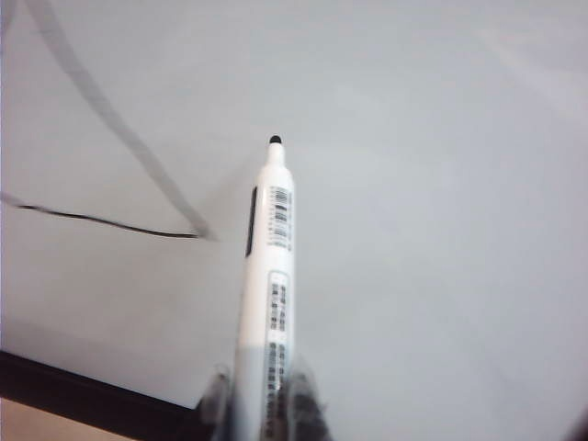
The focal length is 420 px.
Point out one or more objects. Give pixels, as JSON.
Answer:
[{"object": "pen", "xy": [269, 277]}]

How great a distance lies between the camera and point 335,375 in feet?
0.975

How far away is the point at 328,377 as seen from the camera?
300 millimetres

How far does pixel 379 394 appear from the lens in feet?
0.964

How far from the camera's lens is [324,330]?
0.940ft

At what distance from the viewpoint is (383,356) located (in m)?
0.283

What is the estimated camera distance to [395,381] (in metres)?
0.287
